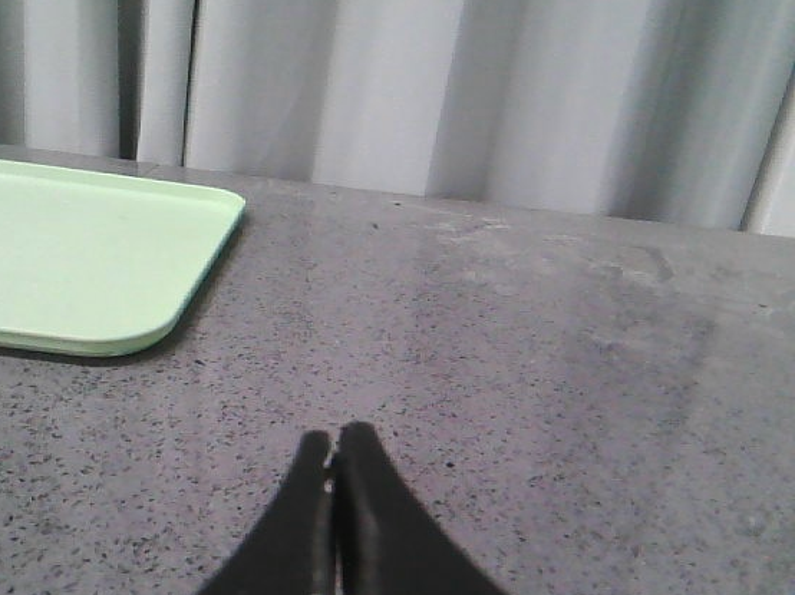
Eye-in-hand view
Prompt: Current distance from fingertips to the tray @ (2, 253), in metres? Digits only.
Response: 0.364

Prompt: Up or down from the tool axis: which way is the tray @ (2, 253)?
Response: down

